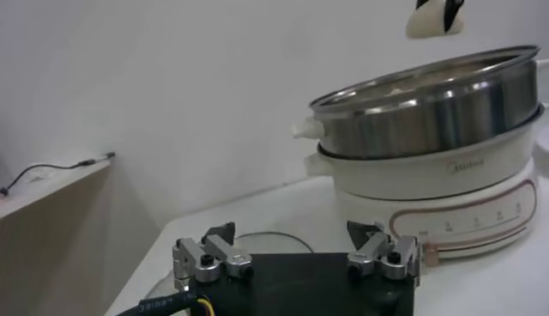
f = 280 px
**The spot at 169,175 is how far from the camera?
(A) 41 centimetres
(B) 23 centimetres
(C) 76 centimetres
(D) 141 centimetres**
(C) 76 centimetres

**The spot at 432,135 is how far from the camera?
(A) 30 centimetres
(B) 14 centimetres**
(A) 30 centimetres

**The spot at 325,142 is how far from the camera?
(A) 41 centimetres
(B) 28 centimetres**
(A) 41 centimetres

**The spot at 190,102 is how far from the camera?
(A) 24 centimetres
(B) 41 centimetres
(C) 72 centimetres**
(C) 72 centimetres

